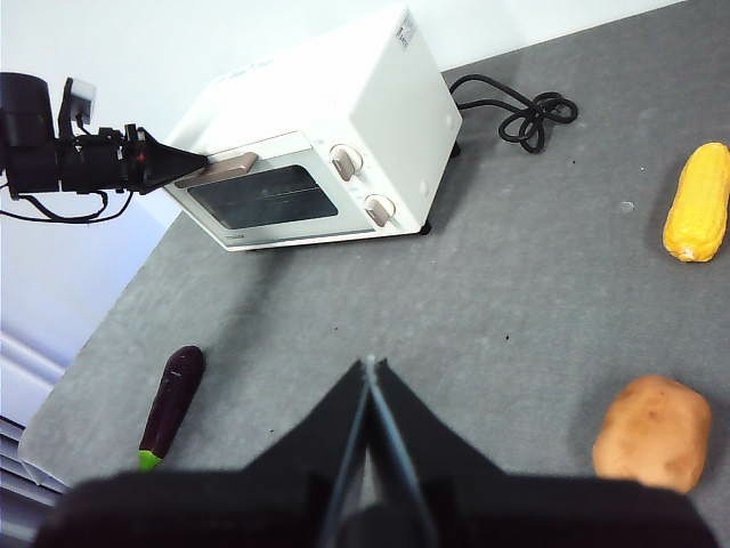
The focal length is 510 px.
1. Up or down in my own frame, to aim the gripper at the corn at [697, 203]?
In the tool frame, pointing straight at the corn at [697, 203] requires the gripper to move down.
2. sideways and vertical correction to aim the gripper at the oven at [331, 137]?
I'd say 4.3 centimetres to the left and 1.0 centimetres up.
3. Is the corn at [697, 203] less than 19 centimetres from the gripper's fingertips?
No
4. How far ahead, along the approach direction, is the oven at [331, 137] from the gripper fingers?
42.6 centimetres from the fingertips.
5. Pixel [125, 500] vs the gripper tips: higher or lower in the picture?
In the picture, pixel [125, 500] appears lower than the gripper tips.
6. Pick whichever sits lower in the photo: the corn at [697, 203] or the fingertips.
In the photo, the fingertips appear lower than the corn at [697, 203].
